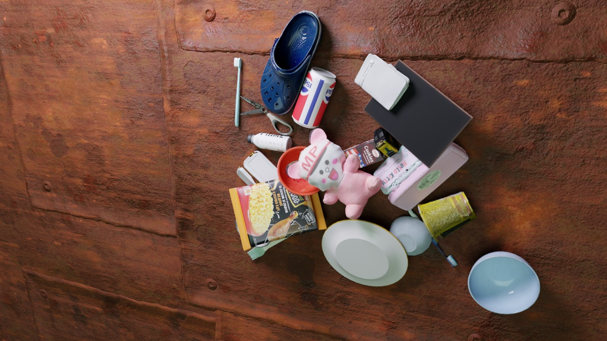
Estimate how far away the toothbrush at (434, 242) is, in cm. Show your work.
Edge pixels: (409, 210), (456, 266)
Actual size across the view ~ 18.0 cm
Size in pixels = sqrt((456 - 409)**2 + (266 - 210)**2) = 73 px
Focal length ~ 440 px
Distance = focal length * actual size / size in pixels = 440 * 18.0 / 73 = 108.5 cm
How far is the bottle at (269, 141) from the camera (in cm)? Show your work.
Edge pixels: (246, 139), (291, 145)
Actual size across the view ~ 11.9 cm
Size in pixels = sqrt((291 - 246)**2 + (145 - 139)**2) = 45 px
Distance = focal length * actual size / size in pixels = 440 * 11.9 / 45 = 116.4 cm
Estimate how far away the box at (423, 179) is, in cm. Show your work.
Edge pixels: (389, 201), (456, 143)
Actual size across the view ~ 20.6 cm
Size in pixels = sqrt((456 - 389)**2 + (201 - 143)**2) = 89 px
Distance = focal length * actual size / size in pixels = 440 * 20.6 / 89 = 101.8 cm
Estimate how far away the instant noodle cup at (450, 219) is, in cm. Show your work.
Edge pixels: (424, 224), (468, 200)
Actual size across the view ~ 11.6 cm
Size in pixels = sqrt((468 - 424)**2 + (224 - 200)**2) = 50 px
Distance = focal length * actual size / size in pixels = 440 * 11.6 / 50 = 102.1 cm
